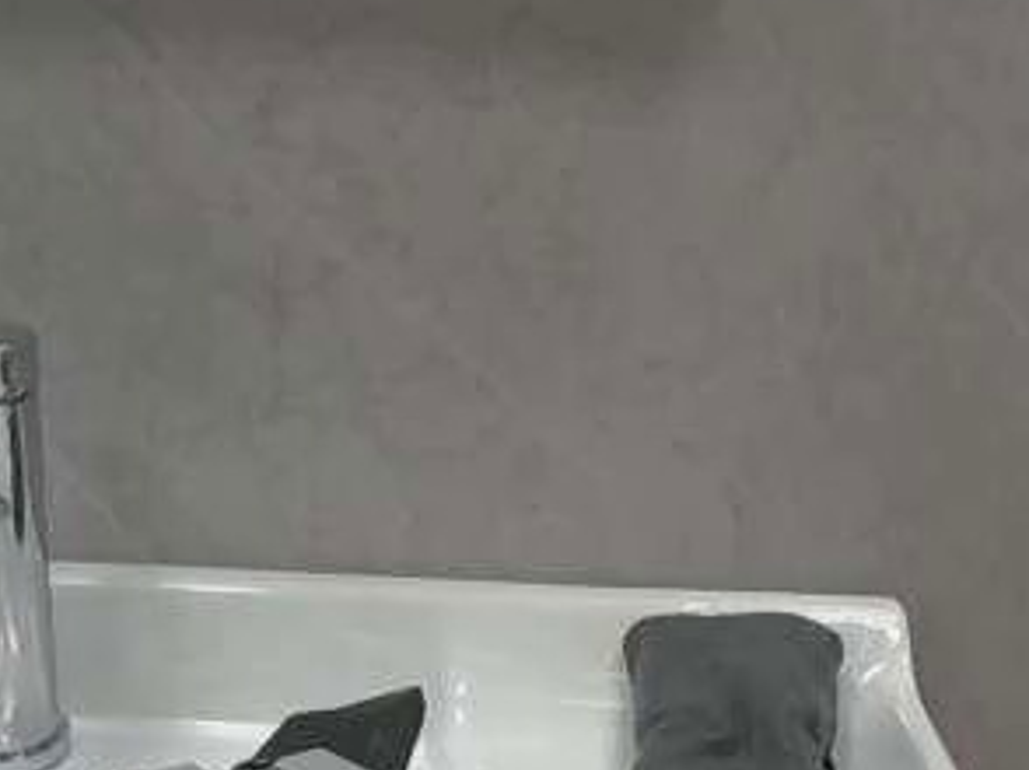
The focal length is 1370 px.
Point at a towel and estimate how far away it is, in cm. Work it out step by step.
Location: (733, 719)
Edge pixels: (631, 724), (838, 724)
Size in the image = 838 - 631 = 207 px
Physical size ≈ 8.5 cm
Distance from the camera = focal length * physical size / size in the image = 1370 * 8.5 / 207 = 56.3 cm
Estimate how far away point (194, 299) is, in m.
0.620
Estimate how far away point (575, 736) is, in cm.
60.7
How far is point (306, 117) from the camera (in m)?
0.607
